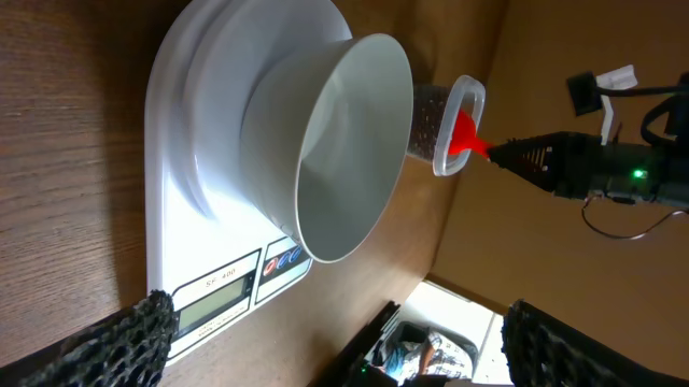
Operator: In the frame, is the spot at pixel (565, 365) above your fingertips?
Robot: No.
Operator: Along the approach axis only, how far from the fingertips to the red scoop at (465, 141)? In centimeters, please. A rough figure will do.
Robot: Approx. 35 centimeters.
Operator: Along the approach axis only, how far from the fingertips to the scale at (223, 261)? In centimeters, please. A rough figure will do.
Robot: Approx. 10 centimeters.
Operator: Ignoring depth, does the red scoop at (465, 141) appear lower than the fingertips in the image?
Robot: No.
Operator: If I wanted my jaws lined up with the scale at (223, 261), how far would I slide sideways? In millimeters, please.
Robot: 73 millimeters to the left.
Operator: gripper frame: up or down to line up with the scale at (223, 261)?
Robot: Down.
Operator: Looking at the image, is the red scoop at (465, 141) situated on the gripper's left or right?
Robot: Right.
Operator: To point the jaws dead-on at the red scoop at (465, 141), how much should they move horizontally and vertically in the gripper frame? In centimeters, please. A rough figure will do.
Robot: 15 centimeters to the right and 6 centimeters down.
